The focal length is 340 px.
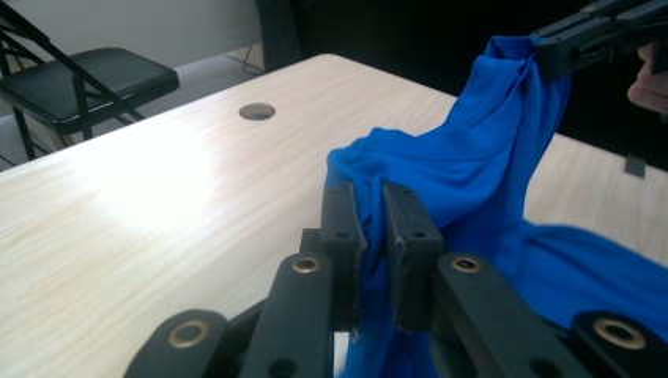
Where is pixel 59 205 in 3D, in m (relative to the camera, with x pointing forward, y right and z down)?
(0.314, -0.255, 0.015)

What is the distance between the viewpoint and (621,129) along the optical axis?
57.5cm

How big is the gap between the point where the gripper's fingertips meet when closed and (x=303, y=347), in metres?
0.07

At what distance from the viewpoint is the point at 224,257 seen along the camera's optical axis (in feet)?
0.93

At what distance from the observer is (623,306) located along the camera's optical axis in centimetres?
25.8

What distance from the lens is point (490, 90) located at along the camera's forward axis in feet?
0.59

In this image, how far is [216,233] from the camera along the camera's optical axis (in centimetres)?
30.1

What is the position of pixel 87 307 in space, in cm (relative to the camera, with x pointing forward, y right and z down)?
(24.3, -17.7, 8.5)

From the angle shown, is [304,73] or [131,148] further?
[304,73]

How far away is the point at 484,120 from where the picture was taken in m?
0.17

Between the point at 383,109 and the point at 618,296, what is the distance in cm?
34.0

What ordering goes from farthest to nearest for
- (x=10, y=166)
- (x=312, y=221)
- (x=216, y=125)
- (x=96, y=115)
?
(x=10, y=166)
(x=96, y=115)
(x=216, y=125)
(x=312, y=221)

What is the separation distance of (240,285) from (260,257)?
3.0 centimetres

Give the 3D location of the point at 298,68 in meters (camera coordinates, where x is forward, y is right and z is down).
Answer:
(0.589, -0.062, -0.209)

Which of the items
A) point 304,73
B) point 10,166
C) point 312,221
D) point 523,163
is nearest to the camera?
point 523,163

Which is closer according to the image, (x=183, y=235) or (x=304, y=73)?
(x=183, y=235)

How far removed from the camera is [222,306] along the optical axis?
250 mm

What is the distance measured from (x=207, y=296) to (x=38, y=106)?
3.220 feet

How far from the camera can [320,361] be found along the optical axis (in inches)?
1.92

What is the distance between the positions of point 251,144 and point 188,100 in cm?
139.6

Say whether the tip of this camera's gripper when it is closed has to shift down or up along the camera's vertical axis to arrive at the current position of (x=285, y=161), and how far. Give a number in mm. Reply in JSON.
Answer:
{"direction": "up", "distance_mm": 39}

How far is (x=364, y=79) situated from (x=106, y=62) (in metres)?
0.97

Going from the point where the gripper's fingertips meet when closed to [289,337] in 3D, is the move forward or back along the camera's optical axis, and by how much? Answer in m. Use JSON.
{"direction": "back", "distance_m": 0.061}

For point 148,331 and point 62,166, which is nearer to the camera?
point 148,331

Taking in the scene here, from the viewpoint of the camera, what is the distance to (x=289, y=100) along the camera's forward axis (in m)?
0.50

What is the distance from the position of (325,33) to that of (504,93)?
126.7cm

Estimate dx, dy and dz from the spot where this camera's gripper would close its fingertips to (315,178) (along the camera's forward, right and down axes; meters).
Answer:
(0.254, -0.030, -0.019)
